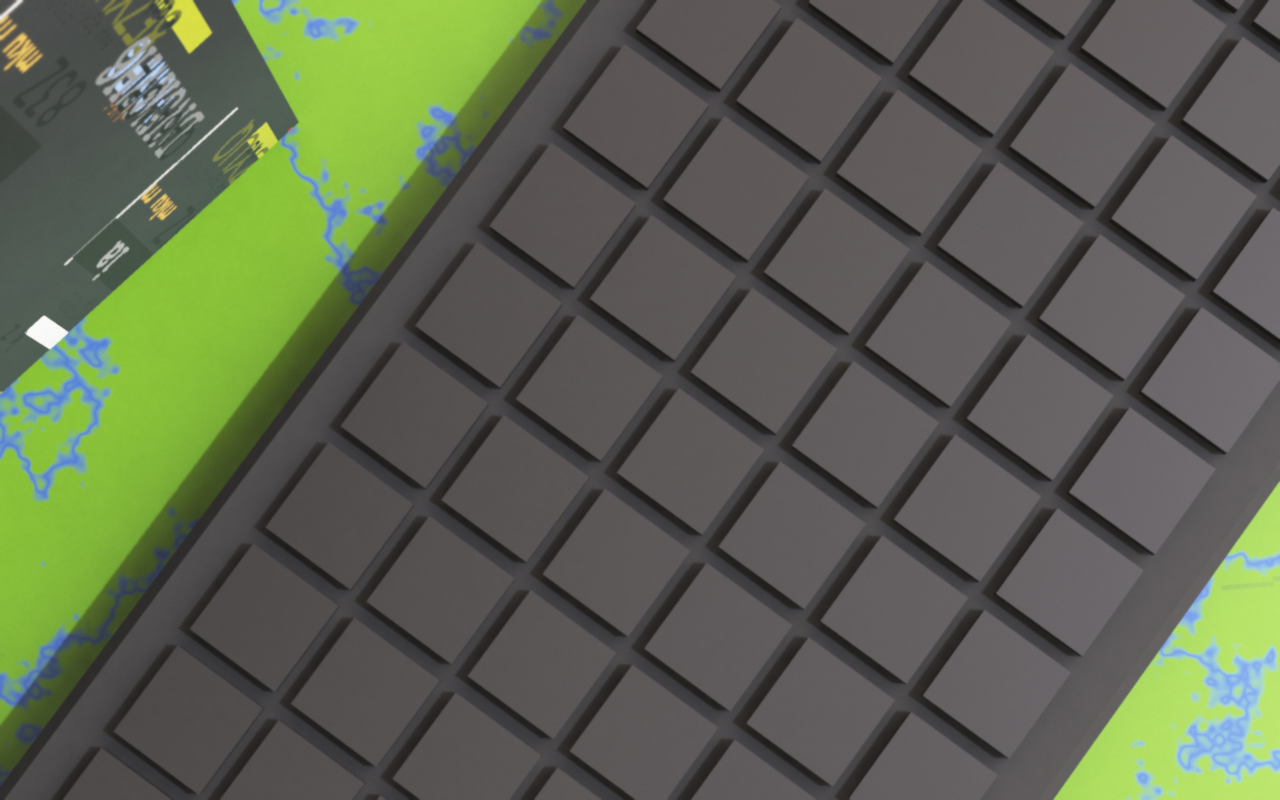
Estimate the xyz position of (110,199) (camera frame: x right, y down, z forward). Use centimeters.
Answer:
(-7.6, -2.9, 44.6)

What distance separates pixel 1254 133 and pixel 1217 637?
0.08m

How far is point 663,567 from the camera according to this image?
1.550 feet

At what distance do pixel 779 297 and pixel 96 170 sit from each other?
11.0 cm

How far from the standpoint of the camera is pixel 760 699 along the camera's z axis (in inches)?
18.65

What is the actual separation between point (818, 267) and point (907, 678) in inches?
2.51

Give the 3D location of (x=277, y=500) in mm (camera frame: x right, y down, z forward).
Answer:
(-55, 15, 476)

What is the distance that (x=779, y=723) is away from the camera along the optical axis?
47.0cm

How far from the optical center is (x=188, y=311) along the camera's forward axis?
49.3 cm

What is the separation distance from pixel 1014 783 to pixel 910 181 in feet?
0.30

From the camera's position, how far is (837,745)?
1.542 ft

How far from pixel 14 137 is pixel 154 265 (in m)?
0.11

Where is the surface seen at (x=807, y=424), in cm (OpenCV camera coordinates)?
(2.5, 0.4, 47.5)

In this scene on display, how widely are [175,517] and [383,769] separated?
0.05 metres

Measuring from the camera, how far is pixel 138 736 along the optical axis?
1.541 feet

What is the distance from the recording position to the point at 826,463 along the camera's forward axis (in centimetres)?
47.4

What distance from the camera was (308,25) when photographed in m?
0.50

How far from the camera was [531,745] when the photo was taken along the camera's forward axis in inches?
18.61
